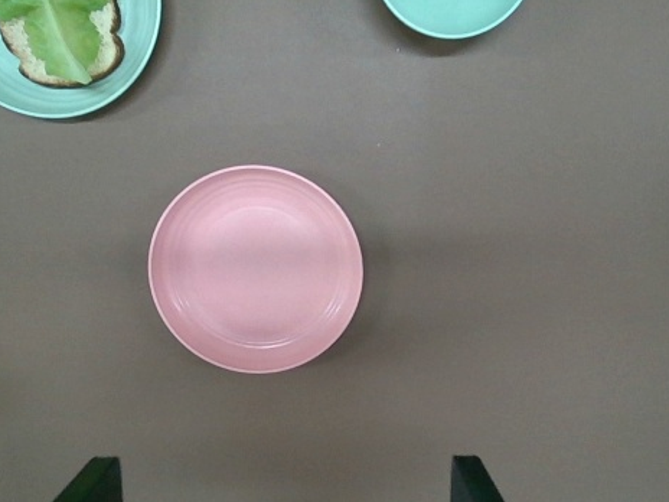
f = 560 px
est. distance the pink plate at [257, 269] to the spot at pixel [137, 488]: 10.8 inches.
